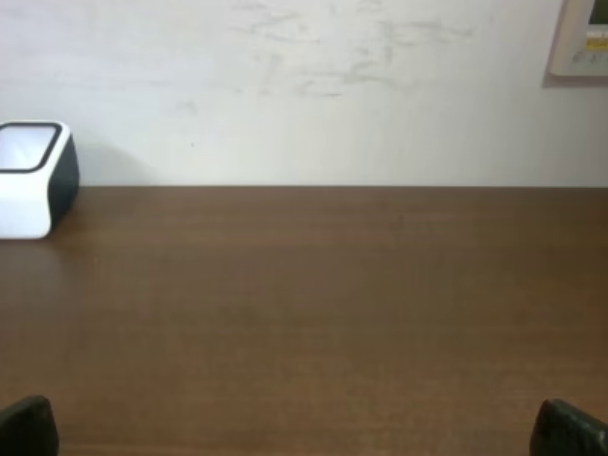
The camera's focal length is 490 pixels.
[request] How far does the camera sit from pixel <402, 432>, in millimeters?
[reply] 296 mm.
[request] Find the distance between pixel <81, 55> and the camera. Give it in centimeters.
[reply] 55.4 cm.
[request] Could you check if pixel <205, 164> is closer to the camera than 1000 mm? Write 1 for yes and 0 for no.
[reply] 1
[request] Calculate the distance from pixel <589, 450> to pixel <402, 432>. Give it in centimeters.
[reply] 23.7 cm.
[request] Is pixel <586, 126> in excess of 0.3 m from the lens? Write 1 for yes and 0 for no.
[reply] 1
